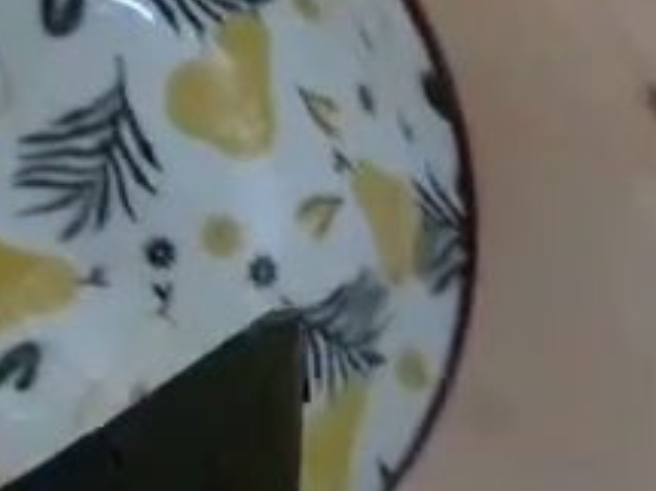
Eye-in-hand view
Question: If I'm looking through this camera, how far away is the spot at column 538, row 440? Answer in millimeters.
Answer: 186 mm from the camera.

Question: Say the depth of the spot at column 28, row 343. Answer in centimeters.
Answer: Looks like 17.8 cm.

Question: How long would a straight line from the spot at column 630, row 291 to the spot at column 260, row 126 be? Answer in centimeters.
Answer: About 7.3 cm, straight-line.

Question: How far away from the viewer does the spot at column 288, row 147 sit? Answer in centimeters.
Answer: The spot at column 288, row 147 sits about 16.4 cm away.

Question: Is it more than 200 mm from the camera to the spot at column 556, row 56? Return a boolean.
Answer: False

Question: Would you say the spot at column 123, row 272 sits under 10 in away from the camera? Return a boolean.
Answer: True

